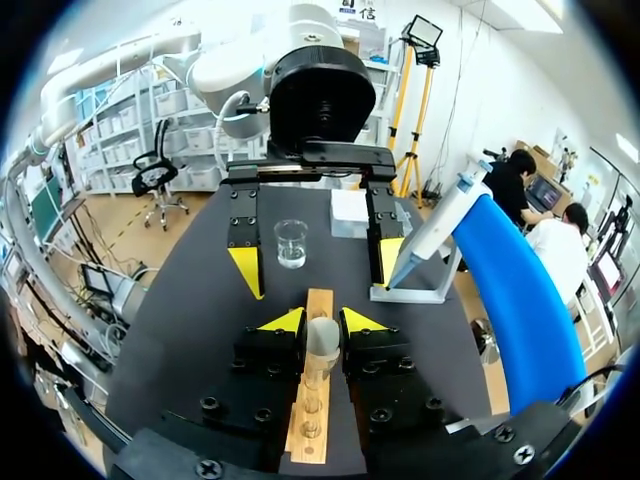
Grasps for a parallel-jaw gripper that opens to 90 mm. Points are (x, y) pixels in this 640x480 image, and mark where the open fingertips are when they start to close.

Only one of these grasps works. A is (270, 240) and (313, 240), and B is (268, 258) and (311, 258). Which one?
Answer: A

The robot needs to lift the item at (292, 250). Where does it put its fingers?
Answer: [[270, 242], [312, 241]]

